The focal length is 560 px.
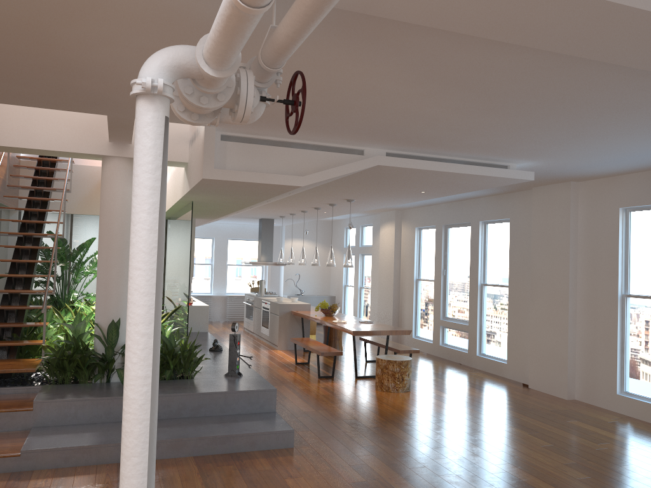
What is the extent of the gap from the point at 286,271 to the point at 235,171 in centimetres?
998

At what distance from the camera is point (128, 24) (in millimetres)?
2700

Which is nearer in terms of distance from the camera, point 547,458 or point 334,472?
point 334,472

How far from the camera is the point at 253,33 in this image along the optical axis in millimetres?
2768

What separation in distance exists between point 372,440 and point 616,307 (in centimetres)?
337

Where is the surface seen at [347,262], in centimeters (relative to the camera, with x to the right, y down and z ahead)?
(32, 26, 815)

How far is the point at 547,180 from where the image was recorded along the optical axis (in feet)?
23.1

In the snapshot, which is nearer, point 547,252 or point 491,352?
point 547,252

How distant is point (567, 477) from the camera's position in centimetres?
434

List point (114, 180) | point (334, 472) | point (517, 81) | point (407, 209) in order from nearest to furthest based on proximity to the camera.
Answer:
point (517, 81), point (334, 472), point (114, 180), point (407, 209)

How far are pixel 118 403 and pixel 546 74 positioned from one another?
4.22 meters

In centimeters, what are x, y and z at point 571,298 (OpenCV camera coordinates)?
(305, 67, 699)

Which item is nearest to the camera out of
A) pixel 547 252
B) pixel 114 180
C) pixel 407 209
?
pixel 114 180

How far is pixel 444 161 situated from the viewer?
18.8 ft

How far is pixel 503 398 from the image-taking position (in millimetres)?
6903

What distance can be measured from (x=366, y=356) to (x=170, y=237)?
373 centimetres

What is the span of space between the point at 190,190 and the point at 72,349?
194 cm

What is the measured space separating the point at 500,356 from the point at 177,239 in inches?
200

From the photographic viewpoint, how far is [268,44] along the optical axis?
2.14m

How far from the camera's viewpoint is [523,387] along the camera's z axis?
7567mm

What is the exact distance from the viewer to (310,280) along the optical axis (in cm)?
1492

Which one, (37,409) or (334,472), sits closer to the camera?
(334,472)

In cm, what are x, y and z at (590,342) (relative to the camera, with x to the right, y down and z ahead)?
(319, 119, 680)
